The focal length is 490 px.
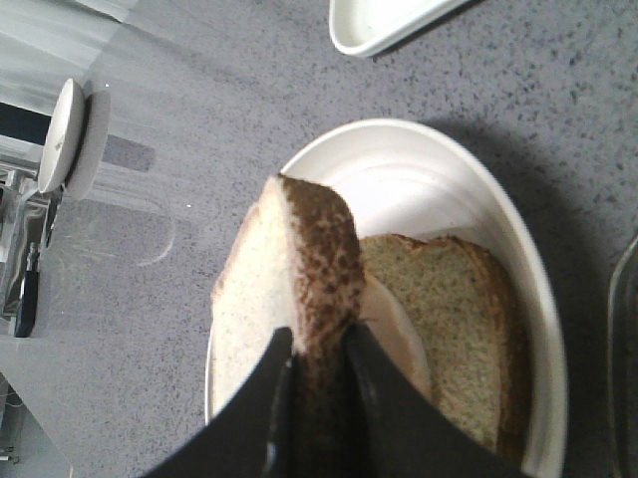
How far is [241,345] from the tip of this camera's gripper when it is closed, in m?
0.056

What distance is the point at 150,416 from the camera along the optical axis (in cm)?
34.6

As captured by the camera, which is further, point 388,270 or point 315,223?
point 388,270

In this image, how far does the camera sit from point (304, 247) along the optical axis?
0.109 metres

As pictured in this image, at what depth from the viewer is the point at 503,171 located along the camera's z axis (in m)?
0.169

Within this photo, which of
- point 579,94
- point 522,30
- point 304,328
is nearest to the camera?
point 304,328

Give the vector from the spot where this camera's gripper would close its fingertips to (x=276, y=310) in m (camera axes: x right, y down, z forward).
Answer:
(-0.014, -0.009, 0.017)

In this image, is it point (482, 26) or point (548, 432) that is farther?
point (482, 26)

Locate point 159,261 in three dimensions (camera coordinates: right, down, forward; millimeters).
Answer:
(-127, 28, 401)

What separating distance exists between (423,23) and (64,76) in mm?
921

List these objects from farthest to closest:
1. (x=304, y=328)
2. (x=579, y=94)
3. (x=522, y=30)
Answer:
(x=522, y=30) → (x=579, y=94) → (x=304, y=328)

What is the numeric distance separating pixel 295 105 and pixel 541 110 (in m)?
0.154

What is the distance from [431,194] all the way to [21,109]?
42.41 inches

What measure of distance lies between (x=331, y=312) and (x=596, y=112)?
4.21 inches

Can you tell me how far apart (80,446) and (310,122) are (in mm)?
402

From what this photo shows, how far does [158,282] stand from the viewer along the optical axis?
15.58 inches

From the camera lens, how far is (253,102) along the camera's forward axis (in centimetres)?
33.1

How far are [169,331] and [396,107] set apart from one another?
0.233 m

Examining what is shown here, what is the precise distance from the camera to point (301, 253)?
4.28 inches

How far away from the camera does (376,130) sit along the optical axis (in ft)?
0.615

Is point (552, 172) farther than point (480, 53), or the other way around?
point (480, 53)

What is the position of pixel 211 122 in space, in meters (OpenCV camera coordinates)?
(-0.080, -0.081, 0.380)

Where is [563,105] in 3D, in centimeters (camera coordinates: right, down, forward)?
(7.9, -3.9, 15.8)

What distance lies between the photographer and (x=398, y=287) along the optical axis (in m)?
0.167

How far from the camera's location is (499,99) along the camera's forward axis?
17.7cm

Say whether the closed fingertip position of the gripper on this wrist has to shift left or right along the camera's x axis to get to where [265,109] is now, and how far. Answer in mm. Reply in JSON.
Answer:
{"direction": "left", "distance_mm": 35}

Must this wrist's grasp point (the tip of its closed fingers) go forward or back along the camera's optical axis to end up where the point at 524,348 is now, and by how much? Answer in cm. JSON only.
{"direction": "forward", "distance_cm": 2.0}
